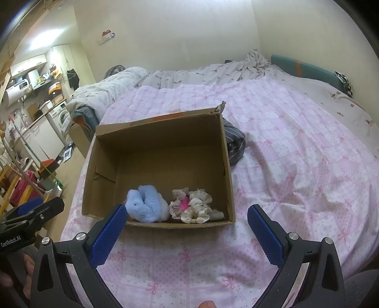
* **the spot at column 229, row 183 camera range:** 197 mm
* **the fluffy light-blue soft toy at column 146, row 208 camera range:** 237 mm
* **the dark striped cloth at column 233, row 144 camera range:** 336 mm
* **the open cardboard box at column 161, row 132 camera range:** 287 mm
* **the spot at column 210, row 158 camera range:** 316 mm
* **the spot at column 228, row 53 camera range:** 1262 mm
